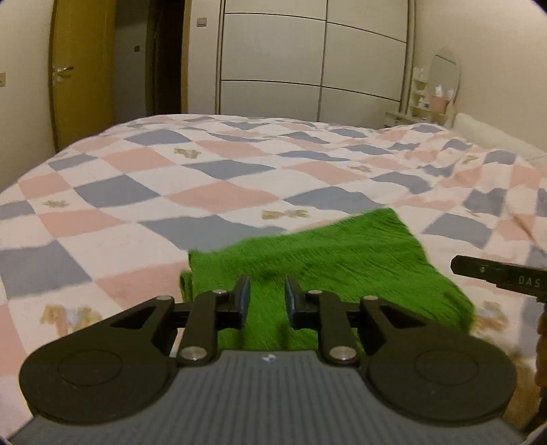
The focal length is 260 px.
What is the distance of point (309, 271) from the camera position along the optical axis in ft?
0.76

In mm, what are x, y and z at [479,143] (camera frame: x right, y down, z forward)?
(1190, -419, 1033)

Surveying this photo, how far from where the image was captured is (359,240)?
280 millimetres

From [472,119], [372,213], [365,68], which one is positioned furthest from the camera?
[365,68]

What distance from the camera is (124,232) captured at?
326mm

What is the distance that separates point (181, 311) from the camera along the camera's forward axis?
0.279ft

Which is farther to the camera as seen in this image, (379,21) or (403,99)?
(403,99)

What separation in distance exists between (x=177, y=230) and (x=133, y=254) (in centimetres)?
8.4

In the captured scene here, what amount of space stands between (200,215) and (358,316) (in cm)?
35.8

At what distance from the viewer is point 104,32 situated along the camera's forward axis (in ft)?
4.58

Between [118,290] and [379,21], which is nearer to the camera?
[118,290]

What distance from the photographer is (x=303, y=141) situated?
881 mm

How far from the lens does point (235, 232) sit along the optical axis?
0.37 metres

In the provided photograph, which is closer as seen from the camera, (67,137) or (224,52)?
(67,137)

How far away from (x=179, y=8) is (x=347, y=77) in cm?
246.5

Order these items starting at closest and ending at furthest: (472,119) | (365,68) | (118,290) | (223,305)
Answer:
(223,305)
(118,290)
(472,119)
(365,68)

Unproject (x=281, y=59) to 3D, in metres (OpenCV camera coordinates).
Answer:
(0.102, -1.338, 1.854)

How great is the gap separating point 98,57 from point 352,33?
2214 mm

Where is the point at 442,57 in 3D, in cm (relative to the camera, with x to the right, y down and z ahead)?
(142.1, -131.3, 140.7)

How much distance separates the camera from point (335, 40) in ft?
5.78

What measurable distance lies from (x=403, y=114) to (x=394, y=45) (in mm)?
702

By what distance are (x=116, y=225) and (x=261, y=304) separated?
27.9cm

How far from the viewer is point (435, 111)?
1558 mm
